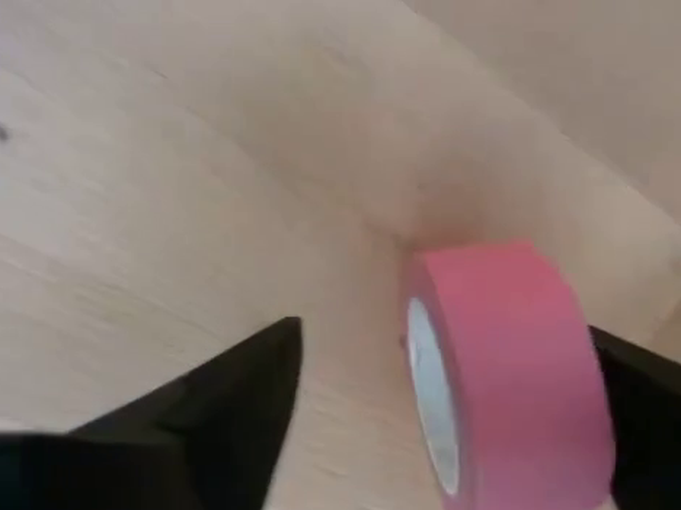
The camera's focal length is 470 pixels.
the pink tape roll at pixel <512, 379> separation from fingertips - 3.7 centimetres
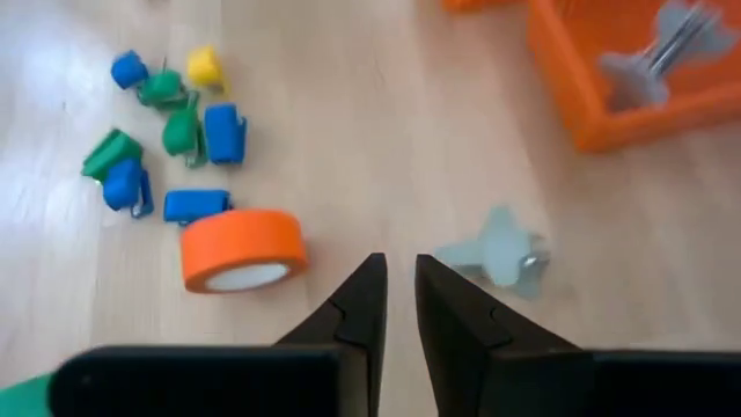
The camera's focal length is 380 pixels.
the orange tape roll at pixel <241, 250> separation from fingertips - 8.7 centimetres
